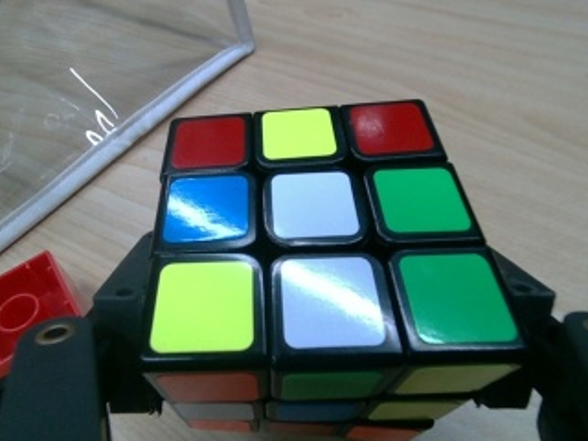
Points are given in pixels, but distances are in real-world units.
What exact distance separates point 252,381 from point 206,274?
0.02 meters

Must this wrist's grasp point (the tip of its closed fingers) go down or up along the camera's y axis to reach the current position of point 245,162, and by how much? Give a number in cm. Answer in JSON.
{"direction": "up", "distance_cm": 1.8}

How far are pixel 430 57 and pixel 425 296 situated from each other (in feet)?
0.73

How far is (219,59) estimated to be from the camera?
0.24m

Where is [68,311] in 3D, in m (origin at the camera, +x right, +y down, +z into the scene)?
(-0.071, 0.029, 0.122)

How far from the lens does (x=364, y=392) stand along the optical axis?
67 millimetres

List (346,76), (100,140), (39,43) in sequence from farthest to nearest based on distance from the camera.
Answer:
(39,43) > (346,76) > (100,140)

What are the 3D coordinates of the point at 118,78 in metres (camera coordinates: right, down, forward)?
(-0.107, -0.087, 0.236)

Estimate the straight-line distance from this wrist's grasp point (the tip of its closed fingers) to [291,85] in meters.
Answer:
0.14

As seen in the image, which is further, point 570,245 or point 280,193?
point 570,245

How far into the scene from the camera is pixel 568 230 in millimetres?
163

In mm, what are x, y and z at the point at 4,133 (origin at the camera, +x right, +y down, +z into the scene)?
(-155, -47, 204)

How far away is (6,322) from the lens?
11.8 cm

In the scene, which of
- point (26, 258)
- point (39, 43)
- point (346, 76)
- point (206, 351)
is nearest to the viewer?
point (206, 351)

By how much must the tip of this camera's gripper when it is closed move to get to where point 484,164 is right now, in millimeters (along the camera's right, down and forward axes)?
(85, -32, 75)

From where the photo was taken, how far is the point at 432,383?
0.06 m

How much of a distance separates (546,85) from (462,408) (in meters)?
0.19

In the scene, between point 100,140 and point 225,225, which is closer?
point 225,225

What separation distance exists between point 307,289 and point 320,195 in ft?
0.07

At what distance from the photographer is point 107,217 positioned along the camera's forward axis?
16.8 centimetres

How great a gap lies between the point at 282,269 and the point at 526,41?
269mm

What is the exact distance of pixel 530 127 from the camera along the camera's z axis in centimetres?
20.3

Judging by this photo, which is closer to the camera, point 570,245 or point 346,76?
point 570,245

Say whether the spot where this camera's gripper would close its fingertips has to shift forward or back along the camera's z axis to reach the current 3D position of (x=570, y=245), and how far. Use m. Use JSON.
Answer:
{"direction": "forward", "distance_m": 0.046}

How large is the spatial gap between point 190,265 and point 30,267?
0.306ft

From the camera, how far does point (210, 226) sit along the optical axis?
0.235 ft

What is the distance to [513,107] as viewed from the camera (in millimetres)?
214
